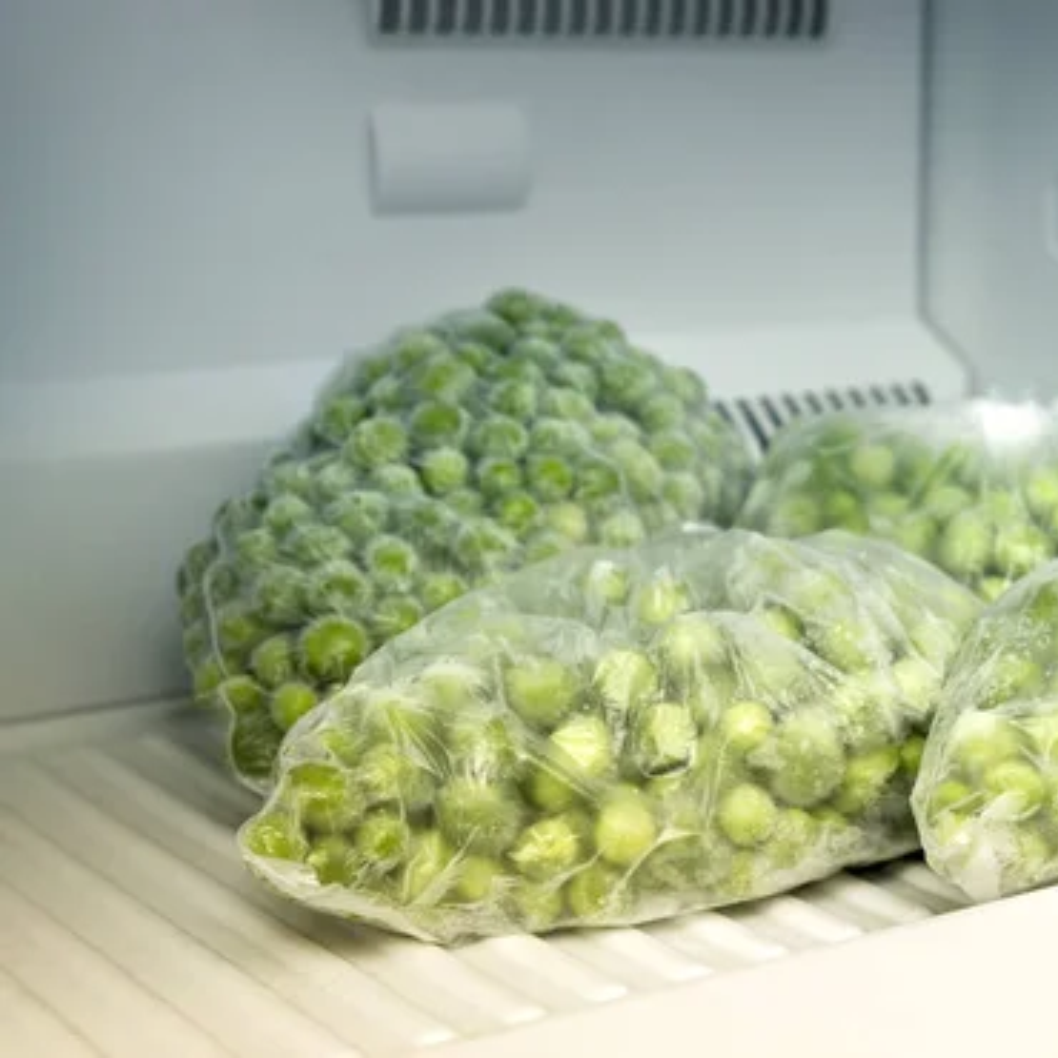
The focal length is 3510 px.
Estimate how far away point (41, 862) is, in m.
0.889
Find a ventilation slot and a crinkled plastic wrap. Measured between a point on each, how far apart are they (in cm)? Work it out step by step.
Ventilation slot: at (813, 404), depth: about 111.9 cm
Crinkled plastic wrap: at (619, 742), depth: about 84.3 cm
Gap in the image plane: about 10.1 cm
Depth gap = 111.9 - 84.3 = 27.6 cm
Total distance = sqrt(gap in the image plane^2 + depth gap^2) = sqrt(10.1^2 + 27.6^2) = 29.4 cm
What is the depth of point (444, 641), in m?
0.864
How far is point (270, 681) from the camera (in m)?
0.923
